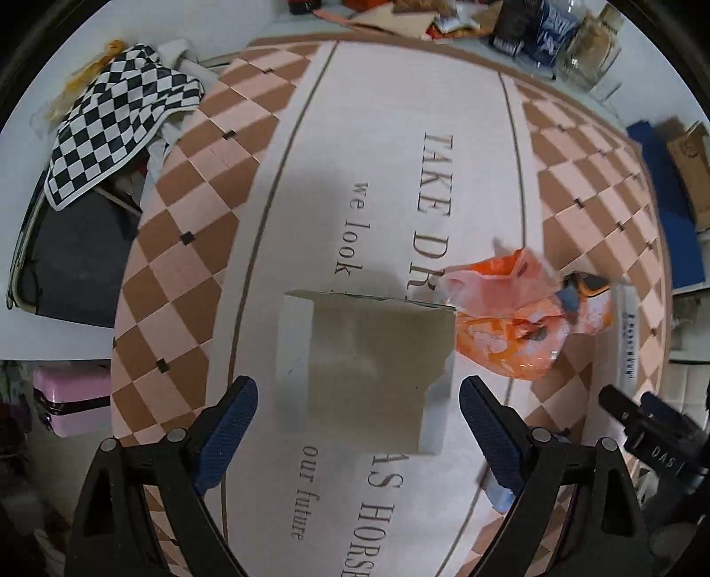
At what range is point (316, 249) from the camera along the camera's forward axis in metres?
0.189

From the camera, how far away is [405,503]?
16.0 centimetres

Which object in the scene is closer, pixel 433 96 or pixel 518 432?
pixel 518 432

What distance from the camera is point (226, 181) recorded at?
0.201 m

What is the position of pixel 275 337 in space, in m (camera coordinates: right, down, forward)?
(-0.056, 0.025, 0.180)

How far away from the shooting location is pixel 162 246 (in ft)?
0.637

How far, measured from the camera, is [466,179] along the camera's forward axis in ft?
0.642

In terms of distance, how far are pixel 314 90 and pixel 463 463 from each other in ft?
1.181

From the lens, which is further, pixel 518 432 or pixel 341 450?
pixel 341 450

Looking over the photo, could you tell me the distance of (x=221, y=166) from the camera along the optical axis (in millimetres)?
204

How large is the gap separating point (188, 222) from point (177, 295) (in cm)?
6.5

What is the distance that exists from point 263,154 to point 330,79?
0.122 metres

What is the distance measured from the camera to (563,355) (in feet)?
0.571

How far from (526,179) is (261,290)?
0.809ft

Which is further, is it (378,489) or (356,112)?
(356,112)

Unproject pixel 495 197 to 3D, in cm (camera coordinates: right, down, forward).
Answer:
(11.5, -8.6, 19.3)

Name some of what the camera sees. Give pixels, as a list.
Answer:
- dark case (74, 255)
- orange plastic wrapper (519, 323)
- pink suitcase (71, 399)

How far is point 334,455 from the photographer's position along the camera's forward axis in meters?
0.168
